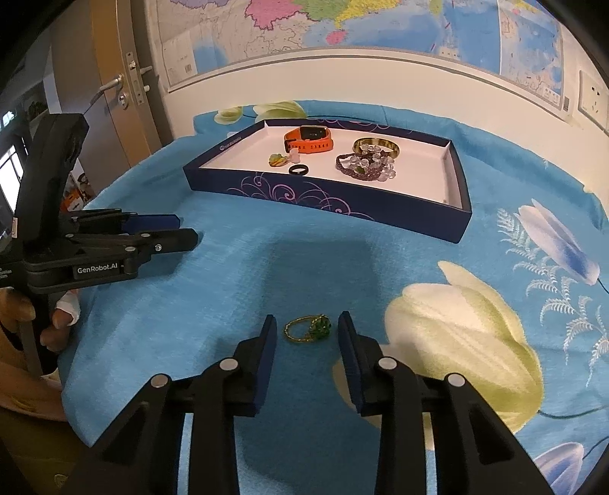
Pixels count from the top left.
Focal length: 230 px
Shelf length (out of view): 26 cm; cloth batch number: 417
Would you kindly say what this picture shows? It shows a gripper's jaws on either side of a ring on a flower-patterned blue cloth, with an open box of accessories behind it.
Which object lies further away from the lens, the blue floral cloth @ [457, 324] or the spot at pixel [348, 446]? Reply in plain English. The blue floral cloth @ [457, 324], it's more distant.
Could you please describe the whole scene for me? A green-topped ring lies on a blue floral cloth between the two dark jaws of a gripper. Behind it is a shallow, dark-edged box holding an orange-strapped watch and some jewellery, with a colourful map on the wall above. On the left, a hand holds another black gripper, and a door is visible in the background.
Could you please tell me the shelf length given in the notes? The shelf length given is 26 cm.
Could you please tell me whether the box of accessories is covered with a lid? No, the box is open.
